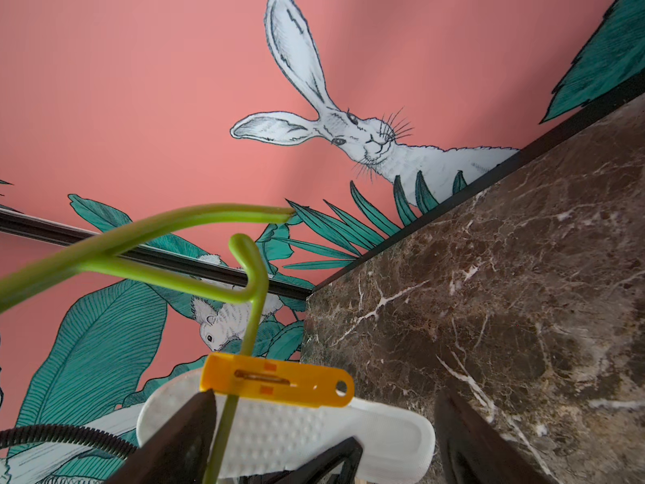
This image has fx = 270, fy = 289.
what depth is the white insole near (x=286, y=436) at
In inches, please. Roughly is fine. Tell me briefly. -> Around 7 in.
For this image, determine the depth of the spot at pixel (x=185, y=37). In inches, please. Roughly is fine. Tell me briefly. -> About 10 in.
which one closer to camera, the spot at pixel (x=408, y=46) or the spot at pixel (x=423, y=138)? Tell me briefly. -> The spot at pixel (x=408, y=46) is nearer the lens.
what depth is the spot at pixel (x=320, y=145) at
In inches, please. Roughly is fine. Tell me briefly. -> About 14 in from the camera.
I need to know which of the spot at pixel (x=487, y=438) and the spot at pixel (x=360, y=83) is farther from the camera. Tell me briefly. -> The spot at pixel (x=360, y=83) lies farther out.
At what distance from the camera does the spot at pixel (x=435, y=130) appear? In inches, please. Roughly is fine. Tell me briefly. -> It's 12 in away.
